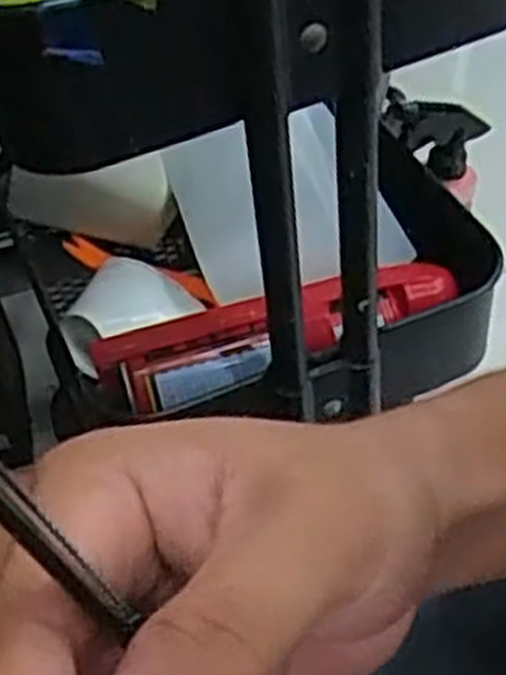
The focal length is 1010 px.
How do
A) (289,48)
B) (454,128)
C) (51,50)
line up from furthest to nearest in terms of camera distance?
(454,128) → (289,48) → (51,50)

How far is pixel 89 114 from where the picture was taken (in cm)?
46.7

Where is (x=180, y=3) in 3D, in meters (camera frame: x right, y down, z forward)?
(-0.031, -0.143, 0.439)

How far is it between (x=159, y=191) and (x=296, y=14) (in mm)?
356

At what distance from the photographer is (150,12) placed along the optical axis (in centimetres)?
44.0

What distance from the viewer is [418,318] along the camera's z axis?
671 mm

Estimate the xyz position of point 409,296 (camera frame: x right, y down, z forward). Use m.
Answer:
(0.109, -0.028, 0.707)

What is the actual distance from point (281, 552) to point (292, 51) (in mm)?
340

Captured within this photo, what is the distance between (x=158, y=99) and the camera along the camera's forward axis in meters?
0.47

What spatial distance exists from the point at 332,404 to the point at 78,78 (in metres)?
0.30

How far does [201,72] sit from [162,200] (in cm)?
34.8

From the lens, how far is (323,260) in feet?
2.32

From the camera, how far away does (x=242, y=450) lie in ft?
0.69

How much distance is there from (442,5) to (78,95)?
18.6 centimetres

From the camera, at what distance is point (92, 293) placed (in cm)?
75.7

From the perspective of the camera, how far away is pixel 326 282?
71.9 centimetres

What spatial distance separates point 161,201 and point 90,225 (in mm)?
74

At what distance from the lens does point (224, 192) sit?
723mm

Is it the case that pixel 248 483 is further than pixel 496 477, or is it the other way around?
pixel 496 477

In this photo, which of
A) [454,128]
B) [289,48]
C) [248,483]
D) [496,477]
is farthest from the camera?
[454,128]

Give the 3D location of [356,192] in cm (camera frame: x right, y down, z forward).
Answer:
(5.8, -8.0, 56.6)

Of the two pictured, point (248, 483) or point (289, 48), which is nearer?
point (248, 483)

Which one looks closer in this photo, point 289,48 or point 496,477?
point 496,477
